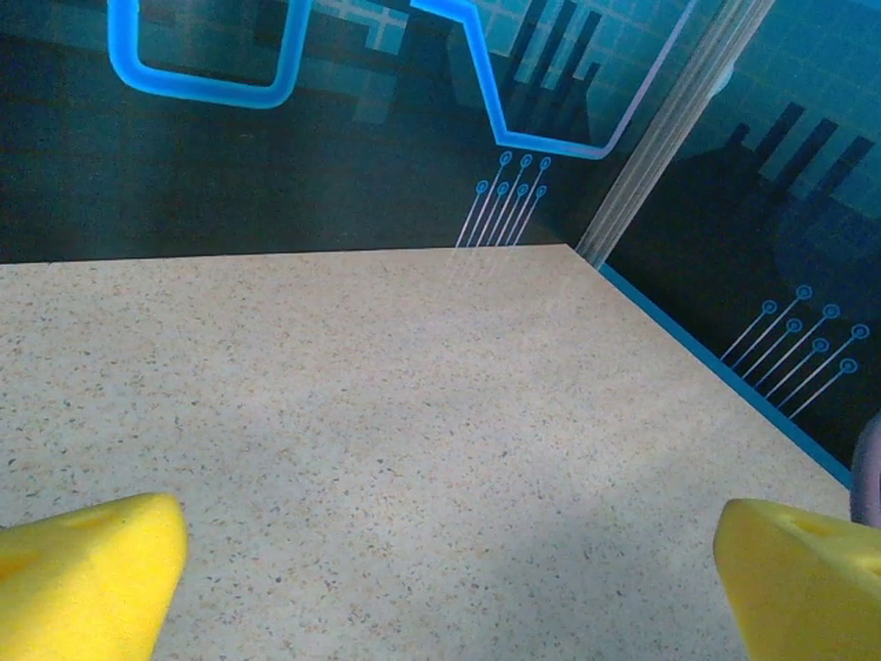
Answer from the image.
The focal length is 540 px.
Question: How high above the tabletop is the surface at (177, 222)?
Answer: The surface at (177, 222) is 3.5 centimetres above the tabletop.

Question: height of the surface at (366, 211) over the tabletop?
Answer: Relative to the tabletop, the height of the surface at (366, 211) is 4.8 centimetres.

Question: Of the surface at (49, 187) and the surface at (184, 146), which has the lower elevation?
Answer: Of the surface at (49, 187) and the surface at (184, 146), the surface at (49, 187) is lower.

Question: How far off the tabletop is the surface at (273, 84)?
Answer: The surface at (273, 84) is 16.2 centimetres above the tabletop.

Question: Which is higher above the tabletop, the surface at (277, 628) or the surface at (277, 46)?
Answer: Of the surface at (277, 628) and the surface at (277, 46), the surface at (277, 46) is higher.

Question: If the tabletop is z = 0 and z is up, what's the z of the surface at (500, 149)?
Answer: Relative to the tabletop, the height of the surface at (500, 149) is 13.3 centimetres.

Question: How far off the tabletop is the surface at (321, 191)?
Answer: Measured up from the tabletop, the surface at (321, 191) is at 6.9 centimetres.

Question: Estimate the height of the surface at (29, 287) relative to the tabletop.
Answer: Relative to the tabletop, the height of the surface at (29, 287) is 0.0 centimetres.

